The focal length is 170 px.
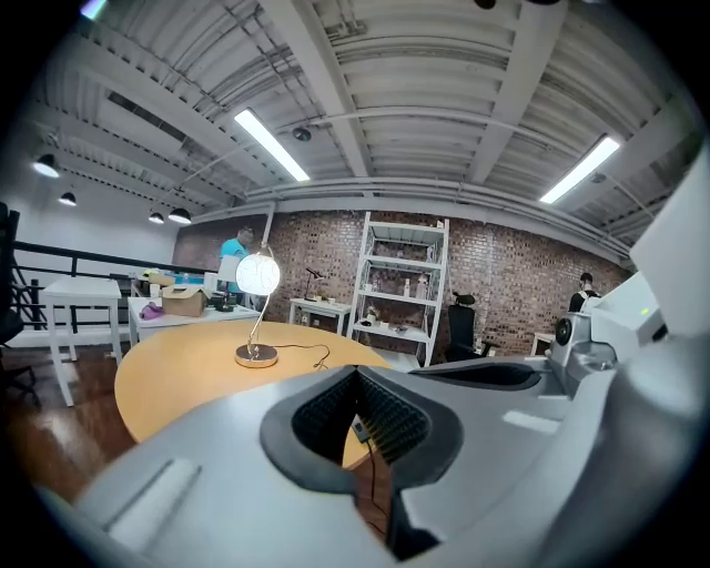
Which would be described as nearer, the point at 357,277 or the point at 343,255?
the point at 357,277

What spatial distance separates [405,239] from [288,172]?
8.250 feet

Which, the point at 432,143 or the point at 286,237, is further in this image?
the point at 286,237

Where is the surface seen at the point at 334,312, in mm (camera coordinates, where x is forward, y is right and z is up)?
(2088, -248, -378)

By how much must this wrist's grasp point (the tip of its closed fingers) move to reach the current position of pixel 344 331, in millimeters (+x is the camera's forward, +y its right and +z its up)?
(2420, -157, -702)

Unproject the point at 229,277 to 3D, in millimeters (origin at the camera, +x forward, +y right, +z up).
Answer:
(958, -828, 31)

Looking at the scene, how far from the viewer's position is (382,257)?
190.6 centimetres

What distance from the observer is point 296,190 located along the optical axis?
2640 mm

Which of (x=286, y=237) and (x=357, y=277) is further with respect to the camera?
(x=286, y=237)

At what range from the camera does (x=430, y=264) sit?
5.736 ft

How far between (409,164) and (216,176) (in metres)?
3.691

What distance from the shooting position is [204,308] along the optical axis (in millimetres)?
874

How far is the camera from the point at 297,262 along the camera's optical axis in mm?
2956

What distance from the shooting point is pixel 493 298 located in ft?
6.766

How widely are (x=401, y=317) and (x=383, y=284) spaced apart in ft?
1.863

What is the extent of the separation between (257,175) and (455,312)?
3798 millimetres

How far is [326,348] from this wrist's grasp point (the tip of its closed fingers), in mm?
712

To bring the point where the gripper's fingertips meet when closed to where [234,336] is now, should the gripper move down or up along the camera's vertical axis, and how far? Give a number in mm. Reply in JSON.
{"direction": "down", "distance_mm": 201}

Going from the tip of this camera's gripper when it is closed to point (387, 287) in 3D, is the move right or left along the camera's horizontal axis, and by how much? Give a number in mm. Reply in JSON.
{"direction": "right", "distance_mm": 502}

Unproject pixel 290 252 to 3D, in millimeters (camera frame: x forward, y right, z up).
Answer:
(3019, -1209, 573)

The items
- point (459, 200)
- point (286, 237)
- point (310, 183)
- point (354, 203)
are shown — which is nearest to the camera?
point (459, 200)

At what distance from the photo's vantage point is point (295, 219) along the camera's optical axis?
3.052 metres

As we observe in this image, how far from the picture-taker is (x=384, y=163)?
7.345 feet

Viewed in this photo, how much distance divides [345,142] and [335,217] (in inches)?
54.27

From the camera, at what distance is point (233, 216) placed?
3.582 meters

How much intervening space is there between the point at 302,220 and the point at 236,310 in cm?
238.2

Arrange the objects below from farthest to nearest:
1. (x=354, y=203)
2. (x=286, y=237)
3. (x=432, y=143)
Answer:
(x=286, y=237), (x=354, y=203), (x=432, y=143)
